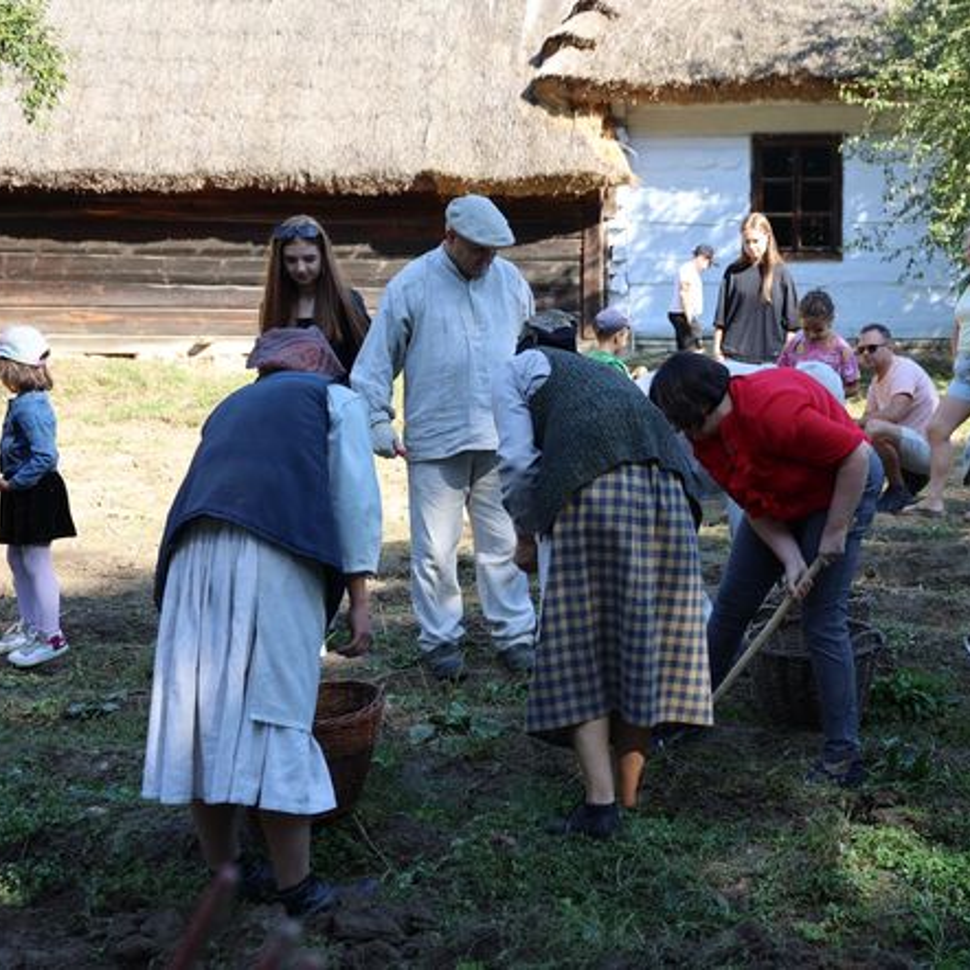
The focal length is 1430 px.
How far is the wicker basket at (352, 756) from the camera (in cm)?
400.4
